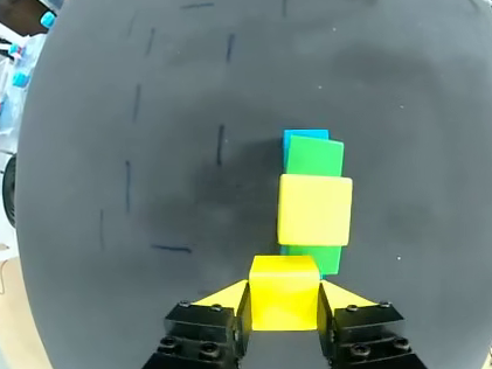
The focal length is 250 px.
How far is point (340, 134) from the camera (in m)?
0.194
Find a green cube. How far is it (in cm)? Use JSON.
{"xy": [314, 157], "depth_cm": 13.3}
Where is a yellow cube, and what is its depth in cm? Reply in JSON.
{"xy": [314, 202], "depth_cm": 10.2}
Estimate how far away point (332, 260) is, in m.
0.133
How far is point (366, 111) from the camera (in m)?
0.195
